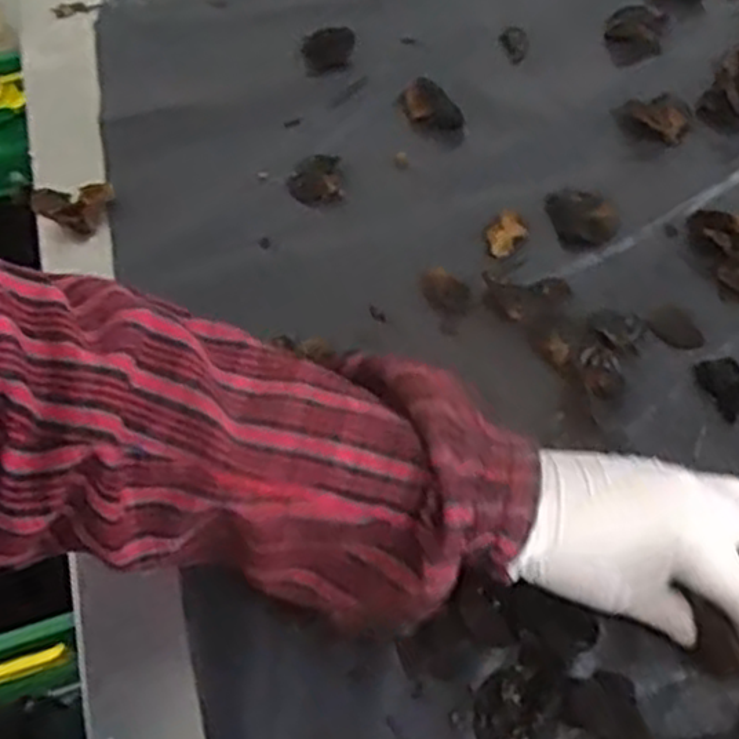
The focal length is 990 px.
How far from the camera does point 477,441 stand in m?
0.401

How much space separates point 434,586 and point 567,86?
36.2cm

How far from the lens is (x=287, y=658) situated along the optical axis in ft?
1.521

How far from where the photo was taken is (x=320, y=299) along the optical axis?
0.555 meters

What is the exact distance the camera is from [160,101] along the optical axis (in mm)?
622

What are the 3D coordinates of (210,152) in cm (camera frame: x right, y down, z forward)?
(-9.5, -13.1, 59.2)

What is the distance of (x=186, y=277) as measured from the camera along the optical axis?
1.885 ft

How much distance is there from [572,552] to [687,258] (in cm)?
22.8

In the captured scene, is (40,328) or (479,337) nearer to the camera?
(40,328)

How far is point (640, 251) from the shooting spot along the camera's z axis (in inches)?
21.79

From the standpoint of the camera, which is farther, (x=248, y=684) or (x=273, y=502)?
(x=248, y=684)

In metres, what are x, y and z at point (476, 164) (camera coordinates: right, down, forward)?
(0.065, -0.124, 0.588)

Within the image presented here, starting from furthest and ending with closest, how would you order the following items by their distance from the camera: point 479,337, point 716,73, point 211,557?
point 716,73 → point 479,337 → point 211,557

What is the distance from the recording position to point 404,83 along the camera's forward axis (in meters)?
0.619

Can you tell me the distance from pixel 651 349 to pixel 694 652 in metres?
0.157

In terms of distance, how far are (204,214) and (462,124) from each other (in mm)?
167

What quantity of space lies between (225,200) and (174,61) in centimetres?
12.3

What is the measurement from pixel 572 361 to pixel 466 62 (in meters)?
0.228

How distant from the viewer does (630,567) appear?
399mm

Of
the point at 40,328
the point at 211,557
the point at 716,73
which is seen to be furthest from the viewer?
the point at 716,73

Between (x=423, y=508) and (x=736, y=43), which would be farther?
(x=736, y=43)

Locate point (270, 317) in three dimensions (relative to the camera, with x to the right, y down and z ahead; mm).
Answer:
(-55, -30, 557)

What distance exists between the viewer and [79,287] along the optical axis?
40.4 cm
